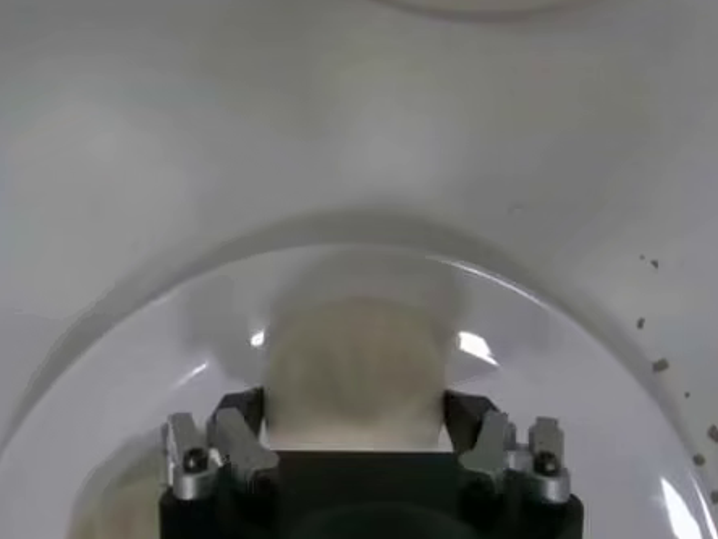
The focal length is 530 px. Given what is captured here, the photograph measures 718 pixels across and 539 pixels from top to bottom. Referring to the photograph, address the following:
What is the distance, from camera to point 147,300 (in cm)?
24.1

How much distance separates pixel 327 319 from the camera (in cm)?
23.6

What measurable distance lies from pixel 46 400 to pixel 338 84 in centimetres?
19.7

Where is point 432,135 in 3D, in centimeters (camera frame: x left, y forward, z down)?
(-3.7, 26.9, -6.7)

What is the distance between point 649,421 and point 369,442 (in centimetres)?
12.8

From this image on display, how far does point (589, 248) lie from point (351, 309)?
12.6 cm

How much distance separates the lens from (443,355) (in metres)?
0.240

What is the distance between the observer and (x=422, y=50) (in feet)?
0.902

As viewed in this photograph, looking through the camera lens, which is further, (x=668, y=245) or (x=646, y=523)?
(x=668, y=245)

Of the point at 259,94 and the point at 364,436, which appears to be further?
the point at 259,94

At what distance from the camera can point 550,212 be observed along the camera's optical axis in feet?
0.887

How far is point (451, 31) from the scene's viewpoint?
27.9 cm

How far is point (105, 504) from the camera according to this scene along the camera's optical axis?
0.205 metres

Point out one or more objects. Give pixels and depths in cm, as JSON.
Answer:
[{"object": "plate", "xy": [130, 381], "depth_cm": 21.8}]

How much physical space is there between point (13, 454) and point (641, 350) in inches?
11.27

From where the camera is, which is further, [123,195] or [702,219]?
[702,219]

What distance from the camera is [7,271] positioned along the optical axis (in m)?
0.235

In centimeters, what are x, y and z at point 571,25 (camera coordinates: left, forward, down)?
(-11.2, 28.7, -12.9)
